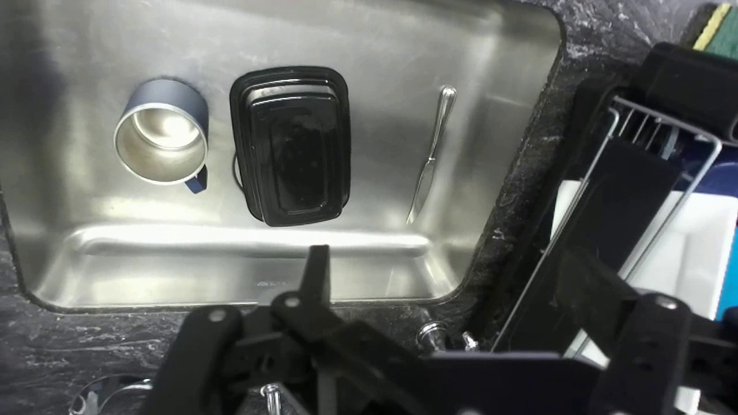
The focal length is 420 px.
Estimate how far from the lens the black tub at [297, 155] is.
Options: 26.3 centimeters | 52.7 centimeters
52.7 centimeters
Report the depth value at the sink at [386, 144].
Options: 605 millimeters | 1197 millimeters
605 millimeters
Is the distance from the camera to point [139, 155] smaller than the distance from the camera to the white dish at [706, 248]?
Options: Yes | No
No
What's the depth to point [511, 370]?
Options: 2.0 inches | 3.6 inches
3.6 inches
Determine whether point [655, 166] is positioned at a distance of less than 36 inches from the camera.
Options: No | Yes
Yes
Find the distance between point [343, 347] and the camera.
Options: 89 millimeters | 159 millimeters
89 millimeters
